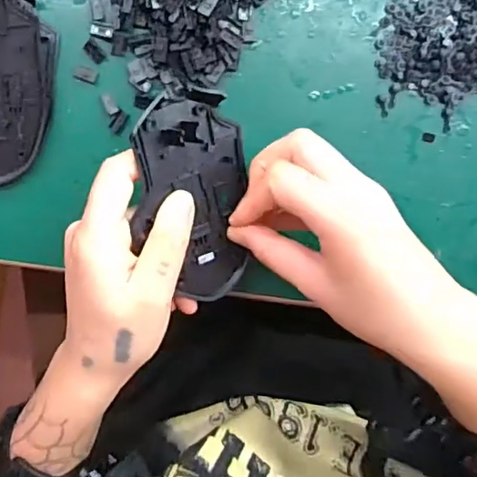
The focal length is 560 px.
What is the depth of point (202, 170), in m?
0.30
